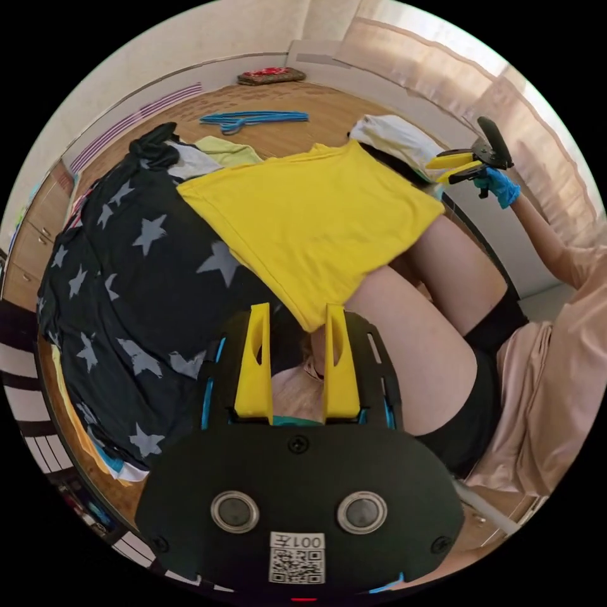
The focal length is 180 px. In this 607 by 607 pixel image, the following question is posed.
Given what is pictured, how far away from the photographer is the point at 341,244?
0.828 feet

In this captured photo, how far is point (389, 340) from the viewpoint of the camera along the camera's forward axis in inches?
8.95

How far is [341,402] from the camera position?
0.066m

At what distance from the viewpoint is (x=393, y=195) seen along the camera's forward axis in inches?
12.48

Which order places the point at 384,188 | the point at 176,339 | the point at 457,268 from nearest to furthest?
the point at 176,339 → the point at 457,268 → the point at 384,188

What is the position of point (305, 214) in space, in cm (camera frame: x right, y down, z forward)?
(0.0, -15.0, 26.3)

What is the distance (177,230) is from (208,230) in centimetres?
5.6

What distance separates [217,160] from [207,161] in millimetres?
35

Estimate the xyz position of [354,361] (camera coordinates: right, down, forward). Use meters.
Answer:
(0.024, 0.026, 0.082)

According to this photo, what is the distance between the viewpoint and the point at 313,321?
22.1cm

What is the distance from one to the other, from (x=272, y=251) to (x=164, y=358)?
213mm

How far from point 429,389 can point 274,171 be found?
1.525ft

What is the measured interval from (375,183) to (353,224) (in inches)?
7.38

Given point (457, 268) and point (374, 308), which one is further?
point (457, 268)

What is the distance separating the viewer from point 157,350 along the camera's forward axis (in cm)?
18.9

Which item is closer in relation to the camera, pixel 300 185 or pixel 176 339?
pixel 176 339

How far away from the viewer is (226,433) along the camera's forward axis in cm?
4.7

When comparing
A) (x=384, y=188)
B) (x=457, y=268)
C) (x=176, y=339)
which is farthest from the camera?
(x=384, y=188)

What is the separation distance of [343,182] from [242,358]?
391mm

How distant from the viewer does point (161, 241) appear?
22.1 centimetres

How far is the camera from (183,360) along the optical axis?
20.3cm

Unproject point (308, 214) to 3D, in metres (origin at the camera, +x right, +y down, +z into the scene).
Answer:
(0.005, -0.152, 0.264)

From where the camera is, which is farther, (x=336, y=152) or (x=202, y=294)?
(x=336, y=152)
